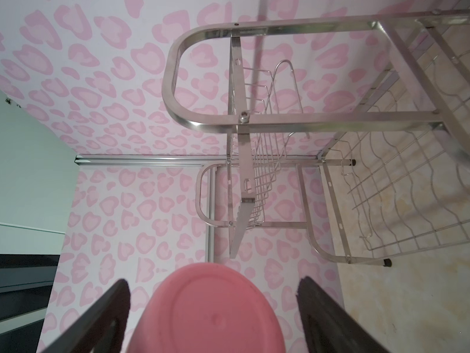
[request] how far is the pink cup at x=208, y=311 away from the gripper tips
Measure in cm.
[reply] about 1.3 centimeters
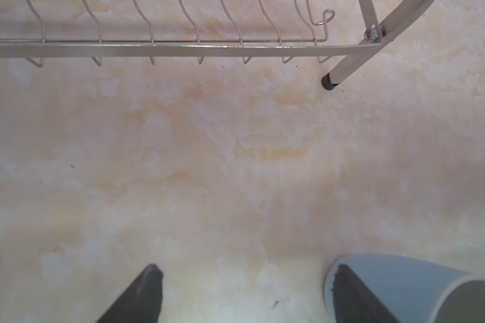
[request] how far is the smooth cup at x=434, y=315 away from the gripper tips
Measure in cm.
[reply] about 11.0 centimeters
